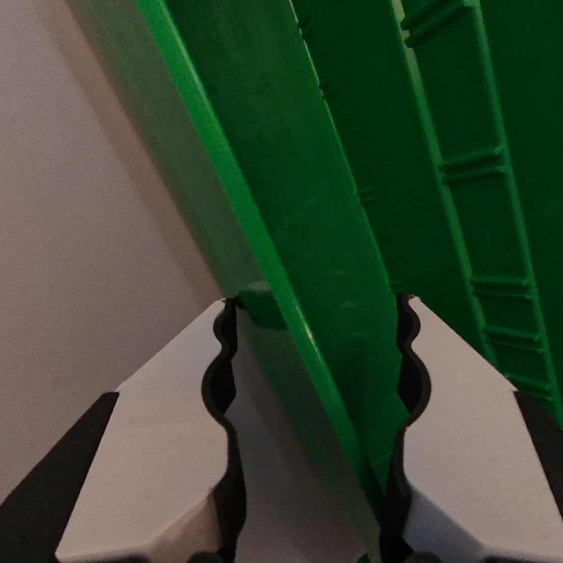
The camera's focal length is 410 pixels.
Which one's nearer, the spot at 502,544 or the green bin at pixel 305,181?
spot at 502,544
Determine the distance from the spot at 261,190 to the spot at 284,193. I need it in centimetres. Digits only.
1.0
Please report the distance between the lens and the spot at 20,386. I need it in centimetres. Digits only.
15.2
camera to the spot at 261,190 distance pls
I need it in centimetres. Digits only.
17.8
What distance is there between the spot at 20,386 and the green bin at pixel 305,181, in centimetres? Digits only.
13.5
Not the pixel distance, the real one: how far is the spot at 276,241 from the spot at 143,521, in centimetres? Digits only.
13.2
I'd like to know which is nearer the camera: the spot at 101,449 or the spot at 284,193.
spot at 101,449
